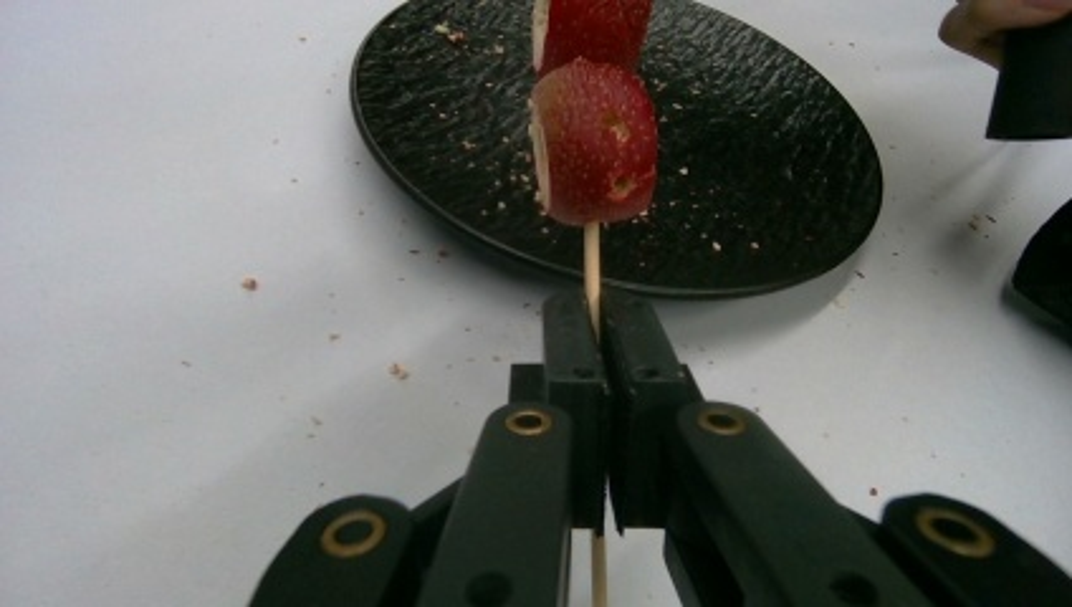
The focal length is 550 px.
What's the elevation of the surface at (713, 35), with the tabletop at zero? 0.7 inches
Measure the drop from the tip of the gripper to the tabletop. 1.8 inches
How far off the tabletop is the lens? 5.4 inches
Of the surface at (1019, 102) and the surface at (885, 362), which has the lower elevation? the surface at (885, 362)
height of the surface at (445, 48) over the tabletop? 0.6 inches
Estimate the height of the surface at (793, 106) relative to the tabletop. 0.6 inches
